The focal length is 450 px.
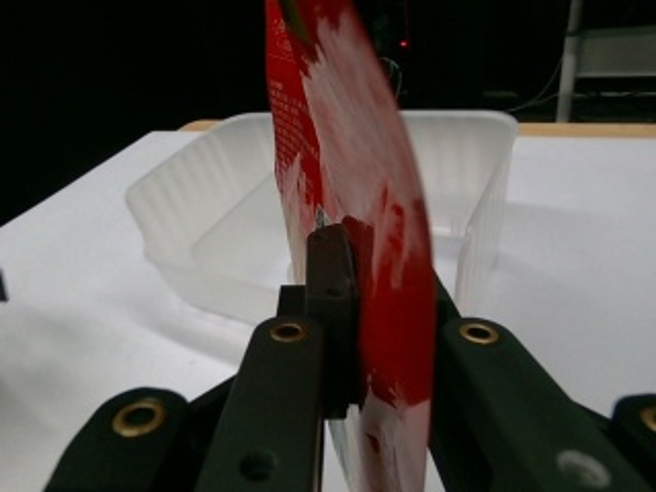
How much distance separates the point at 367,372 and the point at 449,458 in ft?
0.059

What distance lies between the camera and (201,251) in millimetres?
284

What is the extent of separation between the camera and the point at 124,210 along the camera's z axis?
491 mm

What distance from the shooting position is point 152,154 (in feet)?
1.990

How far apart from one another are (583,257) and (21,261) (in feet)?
1.664

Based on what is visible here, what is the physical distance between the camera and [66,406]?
28.3 cm

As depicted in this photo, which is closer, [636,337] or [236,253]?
[636,337]

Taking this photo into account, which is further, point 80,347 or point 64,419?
point 80,347

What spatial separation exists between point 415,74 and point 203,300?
183.1 centimetres

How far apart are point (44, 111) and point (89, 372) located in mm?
940

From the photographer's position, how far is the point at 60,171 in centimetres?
105.4

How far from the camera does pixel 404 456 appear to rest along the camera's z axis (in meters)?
0.067

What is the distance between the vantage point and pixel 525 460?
0.155 ft

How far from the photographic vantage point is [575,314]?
25.5 cm

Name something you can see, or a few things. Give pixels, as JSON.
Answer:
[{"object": "pouch", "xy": [357, 185]}]

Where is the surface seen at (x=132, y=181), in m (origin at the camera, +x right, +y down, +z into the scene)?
(-0.245, -0.081, 0.552)

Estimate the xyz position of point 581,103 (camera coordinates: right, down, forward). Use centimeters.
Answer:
(109.7, -61.8, 194.0)

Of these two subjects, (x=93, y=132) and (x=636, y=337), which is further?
(x=93, y=132)
